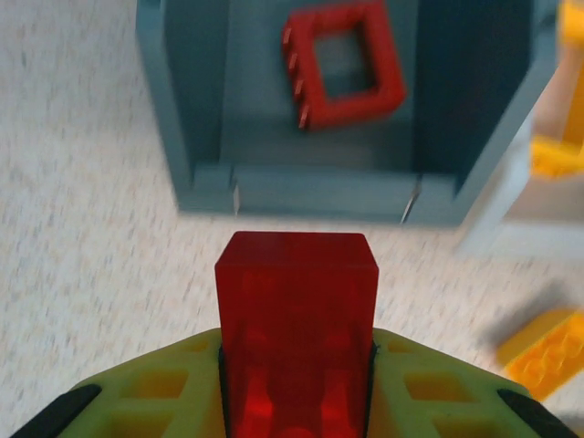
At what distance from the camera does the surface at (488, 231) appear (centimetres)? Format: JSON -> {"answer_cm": 19.1}
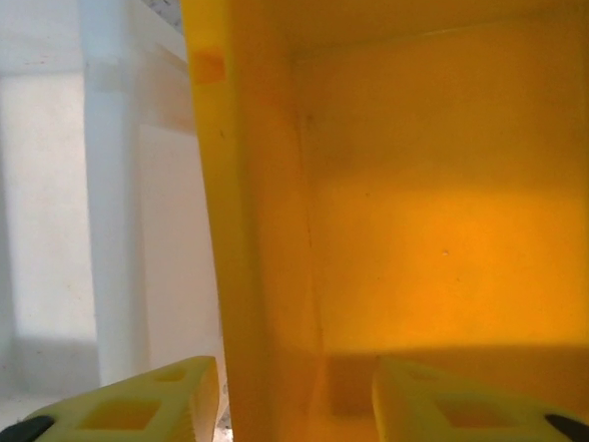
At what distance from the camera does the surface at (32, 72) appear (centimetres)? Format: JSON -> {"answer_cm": 16.3}
